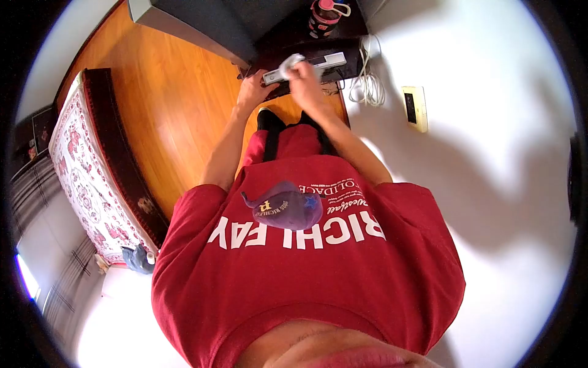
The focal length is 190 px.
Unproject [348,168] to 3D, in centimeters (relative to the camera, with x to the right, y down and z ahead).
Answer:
(11.6, -2.6, 39.1)

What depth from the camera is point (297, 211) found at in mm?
275

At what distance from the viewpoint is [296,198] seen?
0.298 m

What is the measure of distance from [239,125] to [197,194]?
20.7 cm

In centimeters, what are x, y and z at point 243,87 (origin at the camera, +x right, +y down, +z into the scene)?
(-14.3, -25.6, 46.1)

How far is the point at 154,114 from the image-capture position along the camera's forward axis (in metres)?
1.153

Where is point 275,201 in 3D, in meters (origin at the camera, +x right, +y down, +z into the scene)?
(-0.029, 0.032, 0.279)

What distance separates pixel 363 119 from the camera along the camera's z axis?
0.887m

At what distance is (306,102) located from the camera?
0.438 metres

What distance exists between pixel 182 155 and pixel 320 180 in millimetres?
1362

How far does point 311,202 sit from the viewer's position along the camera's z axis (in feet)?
0.983

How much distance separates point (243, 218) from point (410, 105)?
0.528 meters

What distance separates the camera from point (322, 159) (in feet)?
1.365

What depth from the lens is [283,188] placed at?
31.3 centimetres

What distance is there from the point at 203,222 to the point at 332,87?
1.206 meters

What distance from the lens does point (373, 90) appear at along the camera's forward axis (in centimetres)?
68.0
